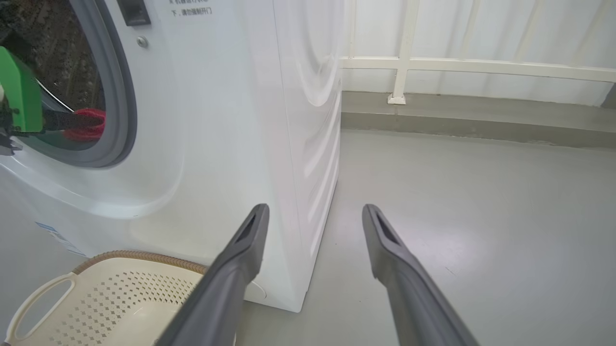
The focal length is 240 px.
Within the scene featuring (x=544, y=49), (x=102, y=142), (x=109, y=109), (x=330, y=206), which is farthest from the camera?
(x=544, y=49)

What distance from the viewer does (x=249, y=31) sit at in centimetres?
15.4

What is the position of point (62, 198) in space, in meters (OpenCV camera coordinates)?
(-0.412, 0.010, 0.375)

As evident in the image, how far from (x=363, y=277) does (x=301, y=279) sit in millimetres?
178

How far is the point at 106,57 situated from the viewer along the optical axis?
203 millimetres

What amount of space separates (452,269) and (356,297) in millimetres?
226

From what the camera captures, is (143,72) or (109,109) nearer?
(143,72)

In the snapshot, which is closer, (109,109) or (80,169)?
(109,109)

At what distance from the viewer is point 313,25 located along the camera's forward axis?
0.954 feet

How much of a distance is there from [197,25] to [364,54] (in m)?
1.081

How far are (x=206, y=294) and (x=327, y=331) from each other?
44.1 cm

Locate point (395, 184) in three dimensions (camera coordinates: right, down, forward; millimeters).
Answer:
(277, -25, 752)

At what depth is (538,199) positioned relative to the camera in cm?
66.8

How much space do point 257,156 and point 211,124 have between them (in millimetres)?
47

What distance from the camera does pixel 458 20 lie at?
3.013 feet

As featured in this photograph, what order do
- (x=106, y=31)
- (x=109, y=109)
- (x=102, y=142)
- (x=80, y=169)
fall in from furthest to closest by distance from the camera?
1. (x=80, y=169)
2. (x=102, y=142)
3. (x=109, y=109)
4. (x=106, y=31)

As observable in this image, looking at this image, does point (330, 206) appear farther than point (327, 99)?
Yes

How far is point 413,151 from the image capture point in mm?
899

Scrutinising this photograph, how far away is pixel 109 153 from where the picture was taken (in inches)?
11.37

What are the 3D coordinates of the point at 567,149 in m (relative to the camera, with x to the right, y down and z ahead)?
(0.981, -0.164, 0.851)

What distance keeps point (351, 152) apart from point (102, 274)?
793 mm

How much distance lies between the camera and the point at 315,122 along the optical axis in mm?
370

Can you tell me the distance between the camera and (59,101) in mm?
377
